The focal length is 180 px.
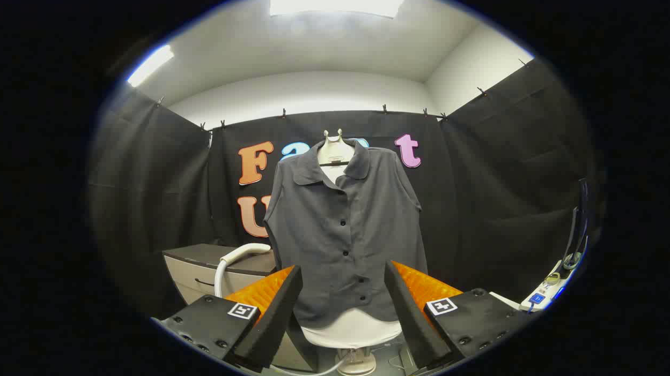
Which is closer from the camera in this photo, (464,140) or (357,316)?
(357,316)

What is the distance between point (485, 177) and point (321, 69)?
254.9 cm

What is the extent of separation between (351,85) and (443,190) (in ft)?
6.153

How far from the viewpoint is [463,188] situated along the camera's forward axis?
1.011 metres

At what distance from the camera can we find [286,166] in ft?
1.794

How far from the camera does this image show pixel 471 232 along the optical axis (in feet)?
2.886

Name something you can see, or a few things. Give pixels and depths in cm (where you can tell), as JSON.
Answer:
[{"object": "white mannequin torso", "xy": [353, 330]}, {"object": "dark grey buttoned shirt", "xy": [346, 231], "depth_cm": 46.0}, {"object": "garment steamer", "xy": [237, 256], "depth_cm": 52.4}, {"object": "low grey cabinet", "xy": [201, 273]}]

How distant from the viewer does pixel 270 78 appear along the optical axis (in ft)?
6.271

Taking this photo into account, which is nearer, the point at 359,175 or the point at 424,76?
the point at 359,175

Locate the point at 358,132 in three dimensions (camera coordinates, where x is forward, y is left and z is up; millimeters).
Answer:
(1241, -168, 475)

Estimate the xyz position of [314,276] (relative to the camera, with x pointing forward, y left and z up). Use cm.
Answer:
(42.7, 6.1, -27.9)

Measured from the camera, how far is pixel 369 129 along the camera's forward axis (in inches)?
48.97

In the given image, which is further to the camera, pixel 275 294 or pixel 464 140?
pixel 464 140

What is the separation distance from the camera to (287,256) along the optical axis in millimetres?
437

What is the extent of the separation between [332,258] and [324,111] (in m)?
1.299

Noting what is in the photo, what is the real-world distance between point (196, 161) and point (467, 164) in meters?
2.047

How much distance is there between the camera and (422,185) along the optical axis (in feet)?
3.650

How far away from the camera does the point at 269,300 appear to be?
0.082 metres
